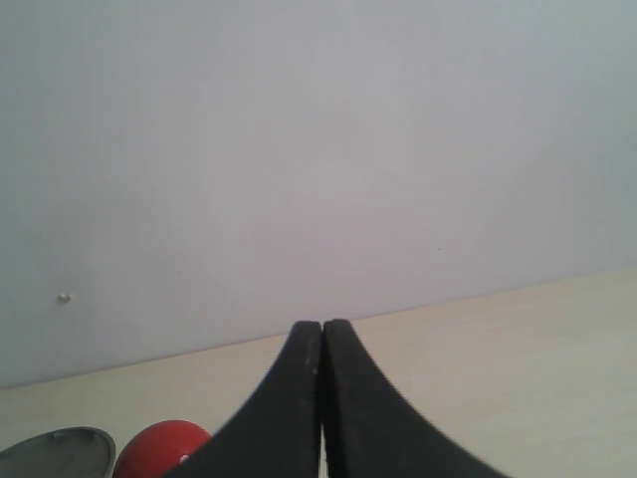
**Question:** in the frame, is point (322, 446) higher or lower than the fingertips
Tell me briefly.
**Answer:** In the frame, point (322, 446) appears lower than the fingertips.

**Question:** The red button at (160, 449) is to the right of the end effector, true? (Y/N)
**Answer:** N

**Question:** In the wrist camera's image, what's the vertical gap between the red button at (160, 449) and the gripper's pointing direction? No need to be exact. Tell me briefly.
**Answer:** Approximately 246 millimeters down.

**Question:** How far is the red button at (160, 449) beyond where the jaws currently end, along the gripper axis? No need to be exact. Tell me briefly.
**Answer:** 218 millimeters.

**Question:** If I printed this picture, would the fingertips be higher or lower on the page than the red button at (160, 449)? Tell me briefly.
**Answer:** In the picture, the fingertips appear higher than the red button at (160, 449).

